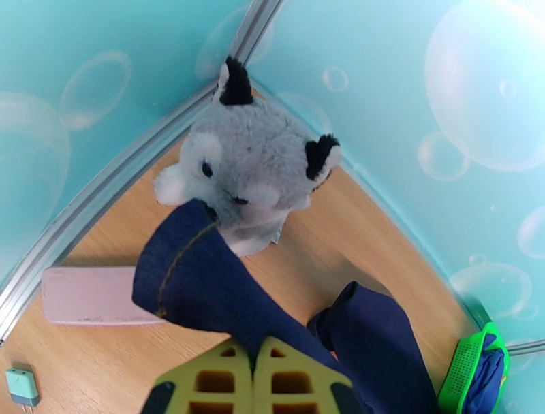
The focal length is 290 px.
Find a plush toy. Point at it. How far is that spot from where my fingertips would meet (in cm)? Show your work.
Where the fingertips would meet: pixel (263, 349), depth: about 9.0 cm
Plush toy: pixel (252, 163), depth: about 18.9 cm
Ahead = object depth - fingertip depth = 18.9 - 9.0 = 9.9 cm
Right of the fingertips: about -0.5 cm
Down from the fingertips: about -7.9 cm
Straight-line distance = sqrt(ahead^2 + right^2 + down^2) = sqrt(9.9^2 + (-0.5)^2 + (-7.9)^2) = 12.7 cm
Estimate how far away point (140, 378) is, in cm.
28.2
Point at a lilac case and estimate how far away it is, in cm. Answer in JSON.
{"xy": [78, 295], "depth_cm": 26.3}
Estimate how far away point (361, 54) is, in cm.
36.7
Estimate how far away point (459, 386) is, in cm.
40.0
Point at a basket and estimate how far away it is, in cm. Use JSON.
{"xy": [462, 370], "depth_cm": 42.9}
